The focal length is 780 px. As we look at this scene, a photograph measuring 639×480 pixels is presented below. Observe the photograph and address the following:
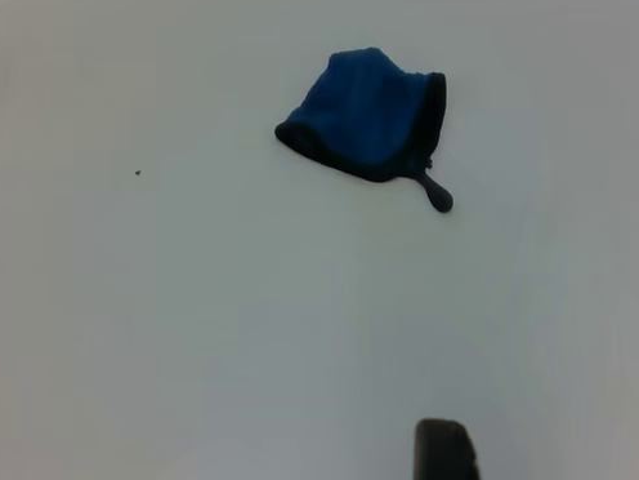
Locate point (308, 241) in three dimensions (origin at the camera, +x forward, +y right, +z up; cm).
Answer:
(56.1, -0.8, -0.1)

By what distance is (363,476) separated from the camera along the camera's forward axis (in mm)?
469

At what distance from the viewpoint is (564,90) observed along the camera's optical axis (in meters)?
0.635

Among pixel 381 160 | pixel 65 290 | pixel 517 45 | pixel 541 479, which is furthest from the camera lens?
pixel 517 45

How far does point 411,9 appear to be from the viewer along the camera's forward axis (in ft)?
2.261

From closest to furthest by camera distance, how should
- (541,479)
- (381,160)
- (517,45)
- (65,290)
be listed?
(541,479)
(65,290)
(381,160)
(517,45)

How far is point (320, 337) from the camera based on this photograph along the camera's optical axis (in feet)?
1.706

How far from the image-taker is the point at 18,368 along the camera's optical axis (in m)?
0.513

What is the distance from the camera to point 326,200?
1.905ft

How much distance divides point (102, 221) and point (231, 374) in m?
0.158

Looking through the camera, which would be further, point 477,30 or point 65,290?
point 477,30

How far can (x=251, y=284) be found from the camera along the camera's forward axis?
1.782ft

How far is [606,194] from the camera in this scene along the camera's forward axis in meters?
0.579

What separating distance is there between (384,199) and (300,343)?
5.20 inches

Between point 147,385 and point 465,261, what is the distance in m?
0.232

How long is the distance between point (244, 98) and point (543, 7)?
0.273m

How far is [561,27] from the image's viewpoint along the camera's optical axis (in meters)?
0.674

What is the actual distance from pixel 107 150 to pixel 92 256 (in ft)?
0.316

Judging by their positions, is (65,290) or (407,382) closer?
(407,382)

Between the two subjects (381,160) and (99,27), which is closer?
(381,160)

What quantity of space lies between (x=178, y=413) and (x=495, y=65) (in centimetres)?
37.9

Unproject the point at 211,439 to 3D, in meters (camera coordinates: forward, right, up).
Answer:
(0.483, -0.067, -0.124)

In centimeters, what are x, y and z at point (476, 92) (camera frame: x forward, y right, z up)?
(63.6, 12.6, 11.9)
